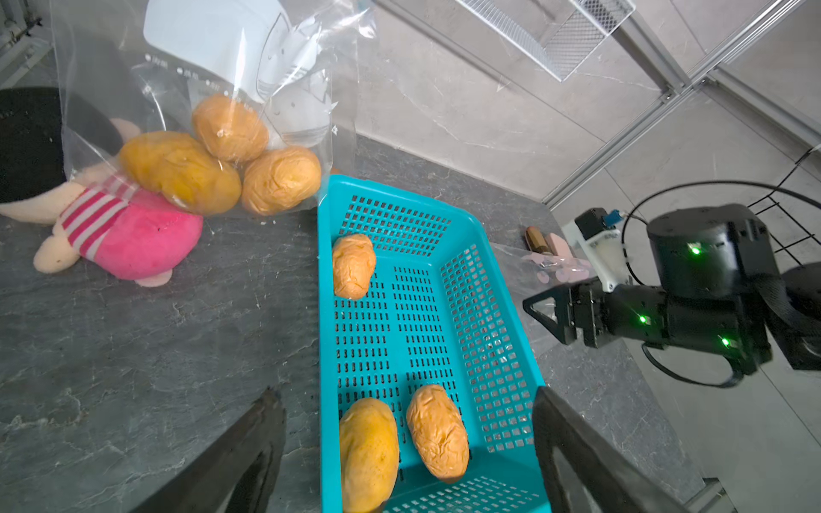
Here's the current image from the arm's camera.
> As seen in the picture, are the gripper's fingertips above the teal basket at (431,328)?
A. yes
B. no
B
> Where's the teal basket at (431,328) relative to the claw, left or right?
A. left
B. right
B
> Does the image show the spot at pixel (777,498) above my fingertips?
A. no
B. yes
A
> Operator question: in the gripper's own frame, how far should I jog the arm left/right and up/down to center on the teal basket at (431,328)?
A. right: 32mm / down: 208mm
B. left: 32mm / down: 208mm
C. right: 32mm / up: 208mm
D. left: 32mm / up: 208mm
A
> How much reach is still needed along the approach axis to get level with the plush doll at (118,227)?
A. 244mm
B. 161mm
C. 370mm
B
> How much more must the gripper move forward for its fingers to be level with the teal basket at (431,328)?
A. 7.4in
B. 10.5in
B
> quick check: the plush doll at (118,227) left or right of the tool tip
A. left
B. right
A
